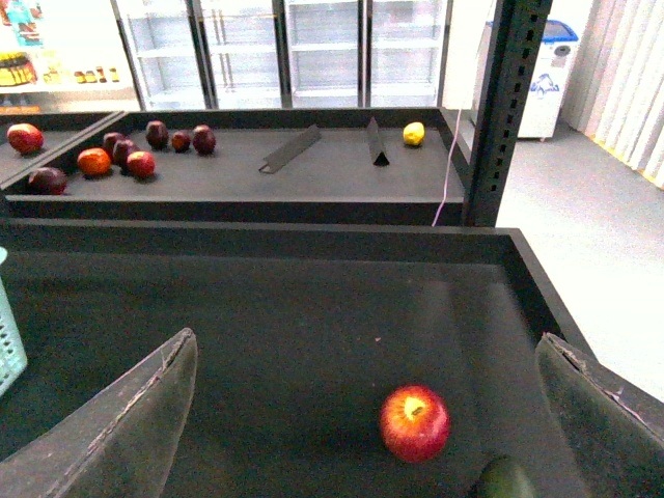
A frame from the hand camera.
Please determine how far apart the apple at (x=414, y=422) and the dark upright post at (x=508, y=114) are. 0.506 m.
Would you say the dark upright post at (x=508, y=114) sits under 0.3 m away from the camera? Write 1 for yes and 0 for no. 0
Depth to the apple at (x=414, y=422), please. 0.458 m.
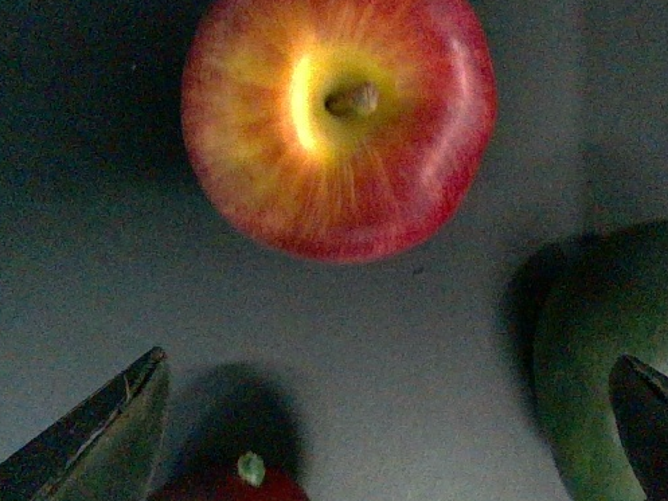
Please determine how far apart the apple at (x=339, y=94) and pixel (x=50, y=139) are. 0.112 m.
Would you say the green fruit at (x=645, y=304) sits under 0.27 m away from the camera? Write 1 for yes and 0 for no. 1
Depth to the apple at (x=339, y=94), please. 0.116 m.
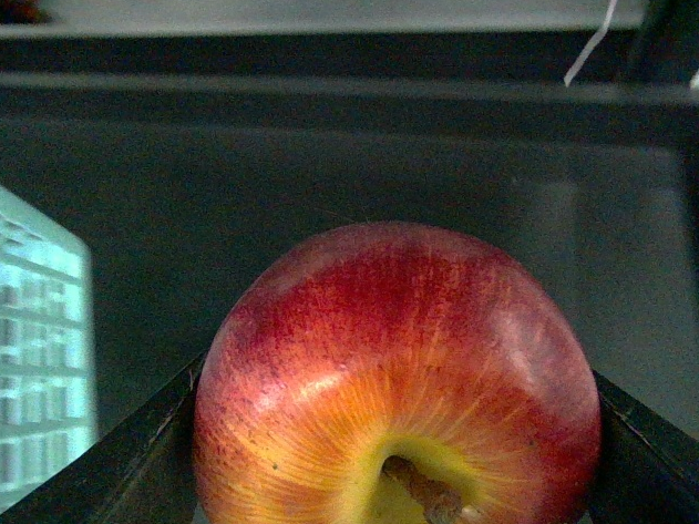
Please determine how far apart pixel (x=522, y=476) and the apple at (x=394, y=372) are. 0.025 m.
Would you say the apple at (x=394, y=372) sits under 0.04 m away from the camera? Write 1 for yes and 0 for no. 0
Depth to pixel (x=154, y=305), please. 0.505 m.
